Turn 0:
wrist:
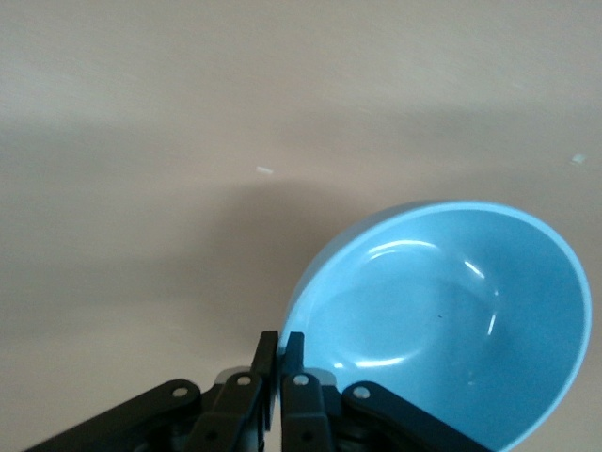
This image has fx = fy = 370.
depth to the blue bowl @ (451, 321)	8in
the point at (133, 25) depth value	8in
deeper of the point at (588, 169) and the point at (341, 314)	the point at (588, 169)
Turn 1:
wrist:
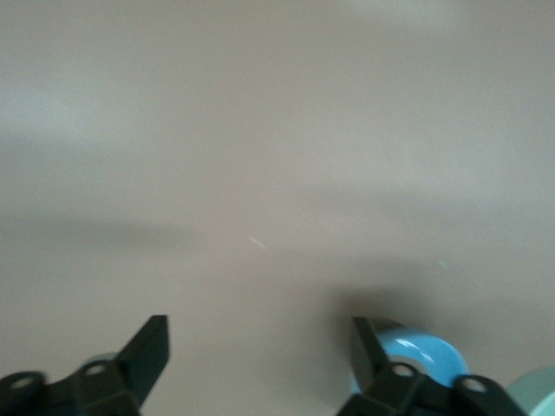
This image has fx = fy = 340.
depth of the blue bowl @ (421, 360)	16in
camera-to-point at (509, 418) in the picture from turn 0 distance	7in
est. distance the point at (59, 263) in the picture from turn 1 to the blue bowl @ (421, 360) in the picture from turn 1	17in
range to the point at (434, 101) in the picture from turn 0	9in
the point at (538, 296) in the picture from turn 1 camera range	17in
